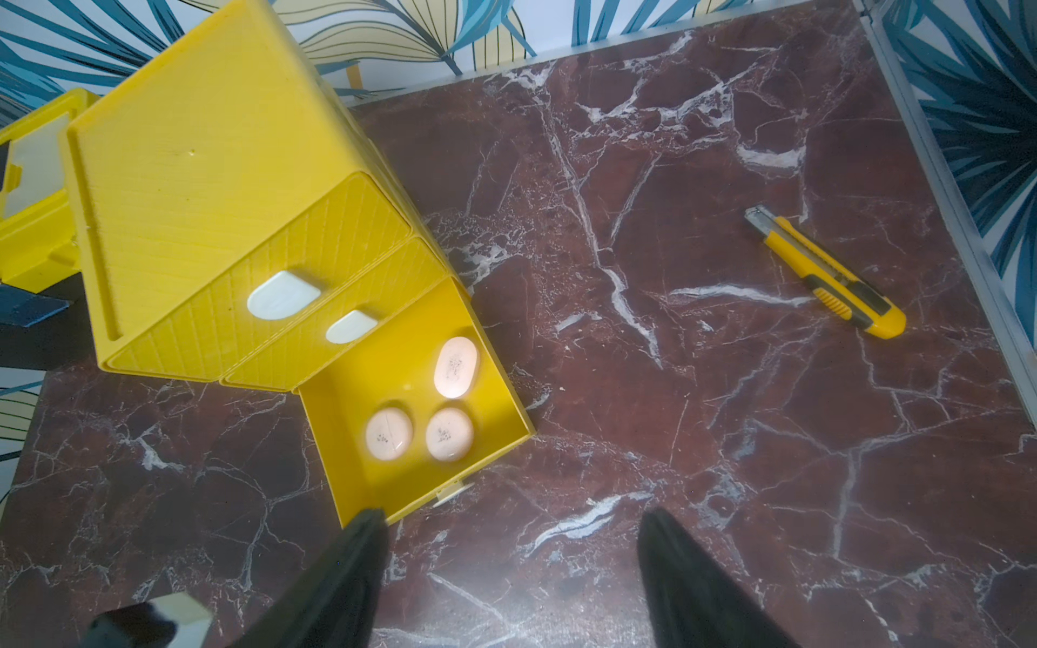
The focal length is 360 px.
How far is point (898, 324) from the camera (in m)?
0.316
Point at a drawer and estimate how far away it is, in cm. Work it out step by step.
Pixel: (336, 239)
Edges: (158, 373), (388, 201)
Apparent size = √((388 - 158)² + (373 - 201)²) = 287 px
Physical size ≈ 18.4 cm
Distance = focal length × physical size / apparent size = 360 × 18.4 / 287 = 23.1 cm
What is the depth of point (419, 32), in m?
0.486
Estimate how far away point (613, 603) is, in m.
0.319
